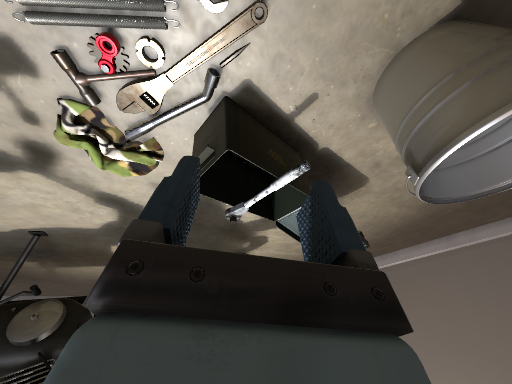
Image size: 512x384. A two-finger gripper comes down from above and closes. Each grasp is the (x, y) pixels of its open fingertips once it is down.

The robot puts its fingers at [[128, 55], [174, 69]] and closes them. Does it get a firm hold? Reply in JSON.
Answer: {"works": false, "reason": "blocked"}

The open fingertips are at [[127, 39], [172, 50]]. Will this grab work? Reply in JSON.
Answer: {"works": true}

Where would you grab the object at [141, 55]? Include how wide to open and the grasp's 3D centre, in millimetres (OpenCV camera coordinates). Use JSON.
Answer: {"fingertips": [[130, 47], [170, 55]], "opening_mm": 65, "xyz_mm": [-189, -253, 348]}

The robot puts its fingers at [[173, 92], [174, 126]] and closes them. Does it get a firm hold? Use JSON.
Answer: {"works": true}

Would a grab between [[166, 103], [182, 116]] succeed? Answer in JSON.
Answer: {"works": true}

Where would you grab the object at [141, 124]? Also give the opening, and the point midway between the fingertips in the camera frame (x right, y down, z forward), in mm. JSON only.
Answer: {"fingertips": [[167, 102], [182, 117]], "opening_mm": 43, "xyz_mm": [-184, -186, 439]}

